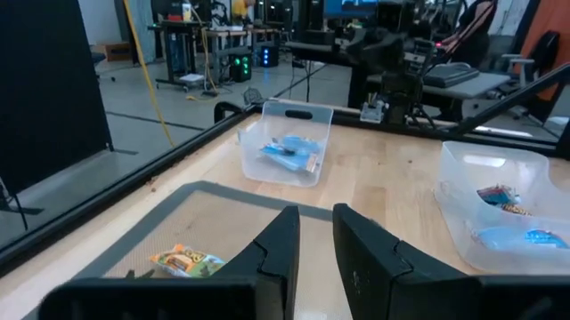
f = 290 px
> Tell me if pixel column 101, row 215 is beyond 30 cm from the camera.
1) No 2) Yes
2
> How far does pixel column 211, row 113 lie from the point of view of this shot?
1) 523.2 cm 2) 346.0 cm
2
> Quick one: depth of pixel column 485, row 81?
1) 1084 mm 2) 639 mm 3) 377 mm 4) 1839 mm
1
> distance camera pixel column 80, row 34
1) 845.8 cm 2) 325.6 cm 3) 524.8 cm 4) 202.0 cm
4
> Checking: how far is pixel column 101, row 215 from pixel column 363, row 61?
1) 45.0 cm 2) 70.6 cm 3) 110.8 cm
1
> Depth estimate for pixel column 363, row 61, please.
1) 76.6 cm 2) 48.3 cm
2
